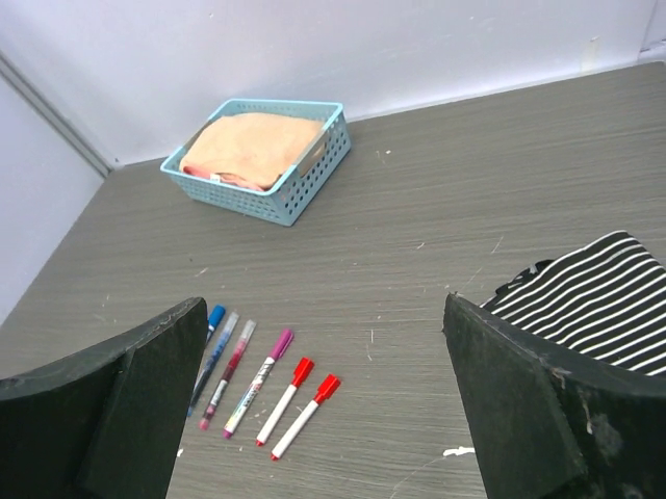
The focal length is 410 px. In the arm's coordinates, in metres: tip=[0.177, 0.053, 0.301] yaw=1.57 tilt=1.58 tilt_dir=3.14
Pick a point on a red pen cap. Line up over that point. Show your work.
Red pen cap: at (302, 371)
Spot straight below the gripper: (436, 478)
Offset right in the image ~ -0.128 m
Offset up in the image ~ 0.116 m
Image right, in the arm's axes = (cos(yaw), sin(yaw)) = (cos(1.57), sin(1.57)) = (0.001, 1.000)
Image up, in the arm's axes = (-sin(yaw), cos(yaw)) = (-1.000, 0.001)
Move = offset right * image right + offset up * image up = -0.128 * (0.001, 1.000) + 0.116 * (-1.000, 0.001) = (-0.116, -0.128) m
New position = tip + move = (0.177, 0.053) + (-0.116, -0.128) = (0.061, -0.075) m
Distance to move = sqrt((-0.116)**2 + (-0.128)**2) = 0.173 m
Lined up before the move (within 0.02 m)? 0.173 >= 0.02, so no
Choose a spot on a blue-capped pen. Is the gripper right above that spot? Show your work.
Blue-capped pen: at (230, 324)
Spot straight below the gripper: (436, 478)
Offset right in the image ~ -0.238 m
Offset up in the image ~ 0.202 m
Image right, in the arm's axes = (cos(yaw), sin(yaw)) = (cos(1.57), sin(1.57)) = (0.001, 1.000)
Image up, in the arm's axes = (-sin(yaw), cos(yaw)) = (-1.000, 0.001)
Move = offset right * image right + offset up * image up = -0.238 * (0.001, 1.000) + 0.202 * (-1.000, 0.001) = (-0.202, -0.238) m
New position = tip + move = (0.177, 0.053) + (-0.202, -0.238) = (-0.025, -0.185) m
Distance to move = sqrt((-0.202)**2 + (-0.238)**2) = 0.312 m
Lined up (within 0.02 m)? 0.312 >= 0.02, so no
